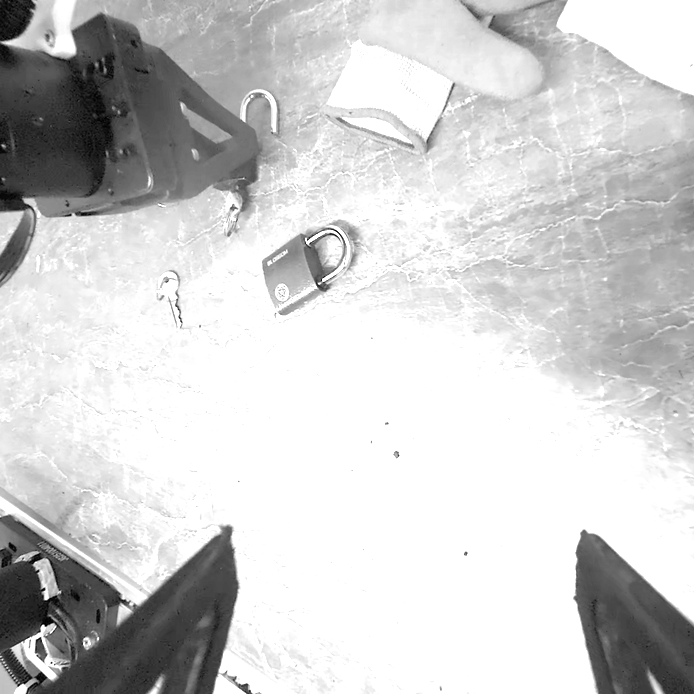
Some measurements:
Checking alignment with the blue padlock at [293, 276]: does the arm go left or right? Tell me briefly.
For the blue padlock at [293, 276], it's left.
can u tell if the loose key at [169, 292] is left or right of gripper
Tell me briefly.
Hmm, left.
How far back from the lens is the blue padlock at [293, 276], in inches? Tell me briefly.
The camera is 9 inches from the blue padlock at [293, 276].
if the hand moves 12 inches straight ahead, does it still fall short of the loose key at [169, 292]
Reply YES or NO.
NO
